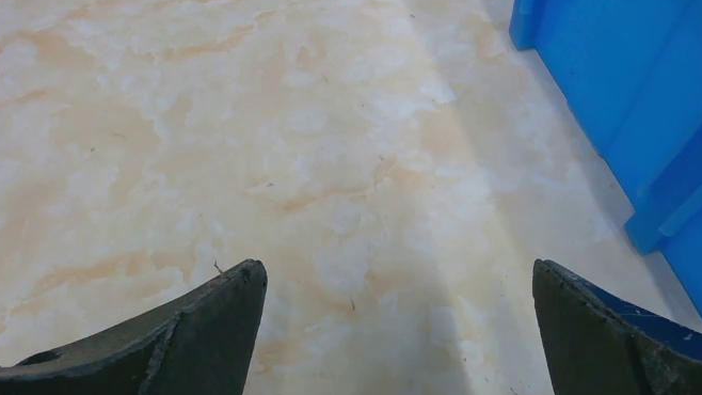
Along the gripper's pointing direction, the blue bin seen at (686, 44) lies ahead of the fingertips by 0.063m.
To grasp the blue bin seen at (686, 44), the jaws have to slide right.
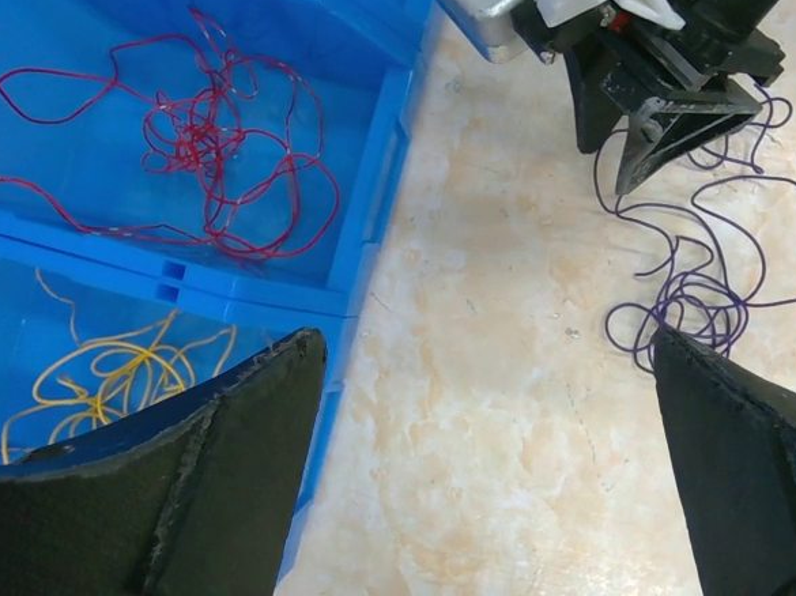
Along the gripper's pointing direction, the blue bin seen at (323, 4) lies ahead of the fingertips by 0.188m.
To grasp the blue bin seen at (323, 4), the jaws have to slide left.
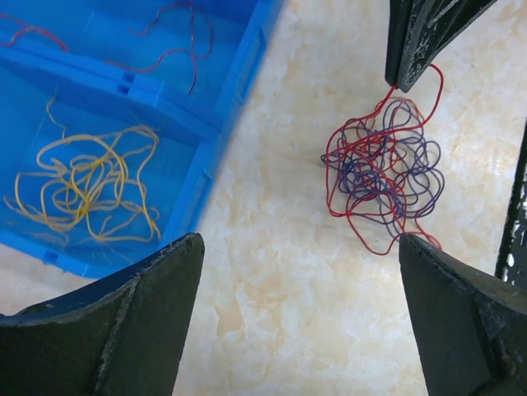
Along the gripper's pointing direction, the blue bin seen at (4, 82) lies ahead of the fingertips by 0.221m.
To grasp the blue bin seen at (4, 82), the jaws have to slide left.
